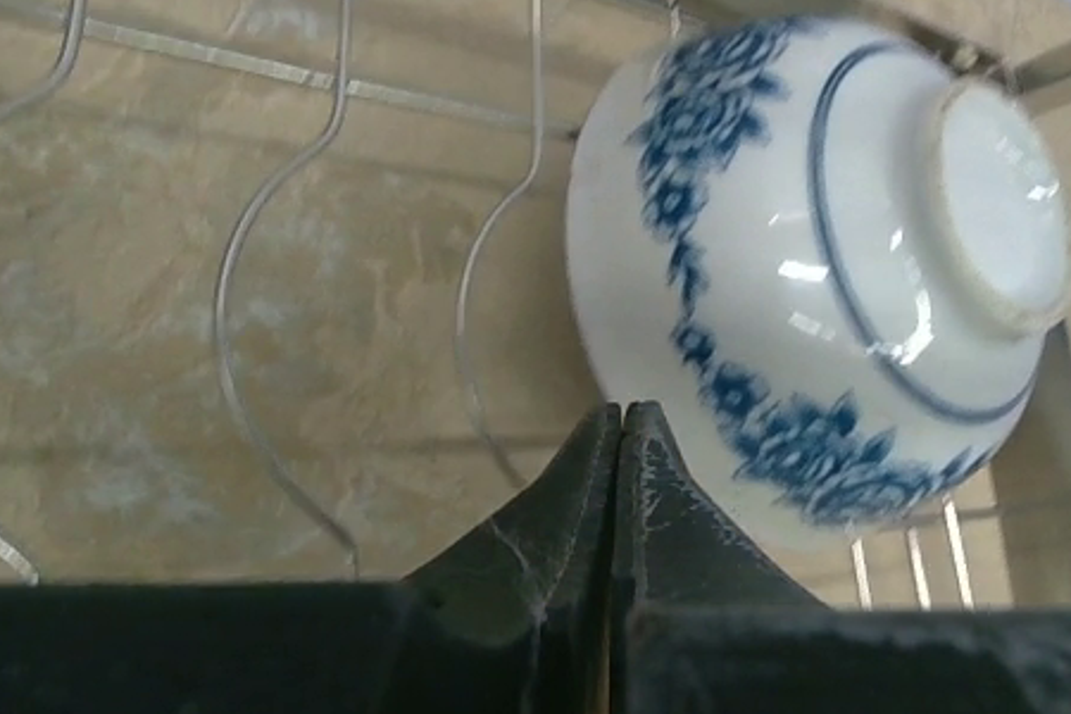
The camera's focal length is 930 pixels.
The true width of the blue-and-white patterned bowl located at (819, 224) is 0.10 metres.
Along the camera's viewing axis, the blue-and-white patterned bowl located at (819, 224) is 0.15 metres out.
